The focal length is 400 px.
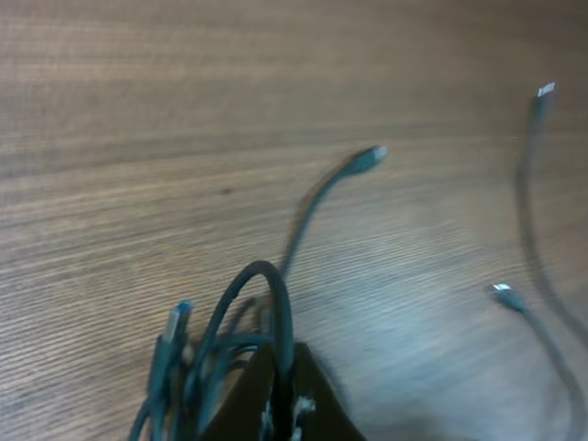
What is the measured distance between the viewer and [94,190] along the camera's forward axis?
0.197m

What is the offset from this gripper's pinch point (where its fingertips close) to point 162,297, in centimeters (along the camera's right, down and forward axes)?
(-6.2, 0.3, 9.8)

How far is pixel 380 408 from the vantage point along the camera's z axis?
22.0cm

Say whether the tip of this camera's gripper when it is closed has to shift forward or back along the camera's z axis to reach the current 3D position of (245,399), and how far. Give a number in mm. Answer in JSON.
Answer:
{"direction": "back", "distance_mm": 30}

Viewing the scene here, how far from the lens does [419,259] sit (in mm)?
269

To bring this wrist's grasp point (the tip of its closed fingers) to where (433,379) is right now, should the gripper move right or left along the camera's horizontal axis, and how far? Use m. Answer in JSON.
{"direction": "right", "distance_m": 0.087}

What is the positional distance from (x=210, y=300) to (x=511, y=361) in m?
0.211

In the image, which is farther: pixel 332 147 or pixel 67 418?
pixel 332 147

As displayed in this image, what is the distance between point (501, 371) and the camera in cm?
26.5

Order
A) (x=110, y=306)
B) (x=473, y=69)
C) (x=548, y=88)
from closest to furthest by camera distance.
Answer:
(x=110, y=306) → (x=473, y=69) → (x=548, y=88)

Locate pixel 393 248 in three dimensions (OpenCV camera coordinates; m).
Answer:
(0.066, 0.018, 0.263)

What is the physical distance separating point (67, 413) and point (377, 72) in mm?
298

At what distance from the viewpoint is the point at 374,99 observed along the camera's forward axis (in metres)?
0.304

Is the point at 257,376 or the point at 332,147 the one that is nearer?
the point at 257,376

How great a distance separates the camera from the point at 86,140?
204 mm

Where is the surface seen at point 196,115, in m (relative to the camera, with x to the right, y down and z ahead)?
(-0.058, -0.062, 0.236)

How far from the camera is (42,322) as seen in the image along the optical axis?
0.555 ft

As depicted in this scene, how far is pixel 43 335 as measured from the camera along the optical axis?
168 millimetres

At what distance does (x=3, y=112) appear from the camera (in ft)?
0.629

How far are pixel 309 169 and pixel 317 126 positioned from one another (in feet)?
0.116

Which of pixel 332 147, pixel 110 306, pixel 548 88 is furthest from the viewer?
pixel 548 88

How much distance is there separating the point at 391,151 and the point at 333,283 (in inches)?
4.55

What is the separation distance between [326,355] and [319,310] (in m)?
0.025

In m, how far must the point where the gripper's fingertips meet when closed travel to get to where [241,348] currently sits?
0.110

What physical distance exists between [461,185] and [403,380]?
15.9 centimetres

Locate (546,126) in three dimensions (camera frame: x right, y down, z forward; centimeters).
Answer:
(25.0, -9.3, 39.4)

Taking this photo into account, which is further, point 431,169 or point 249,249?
point 431,169
